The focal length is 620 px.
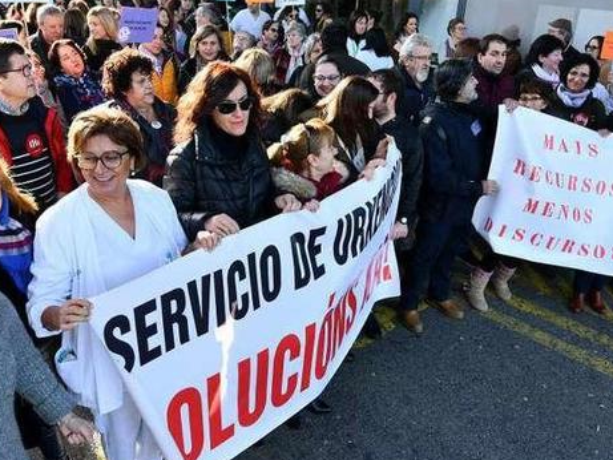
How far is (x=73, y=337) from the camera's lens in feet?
7.91

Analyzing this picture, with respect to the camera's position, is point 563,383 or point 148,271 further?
point 563,383

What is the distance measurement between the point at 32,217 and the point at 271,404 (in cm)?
162

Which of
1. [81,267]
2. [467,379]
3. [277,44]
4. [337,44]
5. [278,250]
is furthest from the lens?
[277,44]

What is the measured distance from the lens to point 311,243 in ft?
9.85

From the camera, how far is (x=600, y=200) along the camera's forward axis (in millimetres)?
4625

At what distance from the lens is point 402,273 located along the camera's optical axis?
5.25 m

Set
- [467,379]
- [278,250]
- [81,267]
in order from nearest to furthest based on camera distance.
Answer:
[81,267] → [278,250] → [467,379]

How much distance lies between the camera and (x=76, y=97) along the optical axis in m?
4.69

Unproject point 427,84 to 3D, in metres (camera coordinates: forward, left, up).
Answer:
(6.61, -1.29, 1.54)

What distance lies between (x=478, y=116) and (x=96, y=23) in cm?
375

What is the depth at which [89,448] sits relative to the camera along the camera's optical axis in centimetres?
333

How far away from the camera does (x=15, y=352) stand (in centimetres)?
186

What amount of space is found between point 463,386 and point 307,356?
134 cm

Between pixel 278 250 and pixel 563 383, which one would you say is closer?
pixel 278 250

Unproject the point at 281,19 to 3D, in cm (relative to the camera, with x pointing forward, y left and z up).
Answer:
(1105, 45, 372)

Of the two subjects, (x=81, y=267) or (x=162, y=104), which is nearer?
(x=81, y=267)

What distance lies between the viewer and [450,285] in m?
5.07

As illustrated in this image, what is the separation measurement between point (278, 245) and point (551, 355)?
258cm

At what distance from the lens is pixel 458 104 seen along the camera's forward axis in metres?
4.23

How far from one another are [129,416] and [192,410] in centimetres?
26

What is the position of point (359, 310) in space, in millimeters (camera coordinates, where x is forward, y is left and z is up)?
(3682, -320, -486)

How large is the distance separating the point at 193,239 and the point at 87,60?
12.7ft
